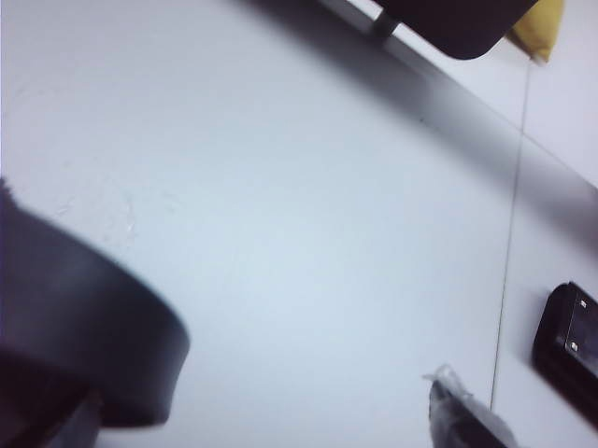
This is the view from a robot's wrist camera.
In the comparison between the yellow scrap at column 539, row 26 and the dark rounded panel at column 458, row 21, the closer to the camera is the dark rounded panel.
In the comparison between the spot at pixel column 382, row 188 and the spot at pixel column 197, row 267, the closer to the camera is the spot at pixel column 197, row 267.
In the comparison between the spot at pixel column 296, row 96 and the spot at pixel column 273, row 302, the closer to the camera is the spot at pixel column 273, row 302.
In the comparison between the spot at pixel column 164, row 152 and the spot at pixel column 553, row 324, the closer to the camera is the spot at pixel column 164, row 152.
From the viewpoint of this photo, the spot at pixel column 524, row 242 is 15.9in away.
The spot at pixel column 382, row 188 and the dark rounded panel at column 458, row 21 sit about 8.2in from each other.
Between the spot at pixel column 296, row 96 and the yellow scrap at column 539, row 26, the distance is 17.1in.
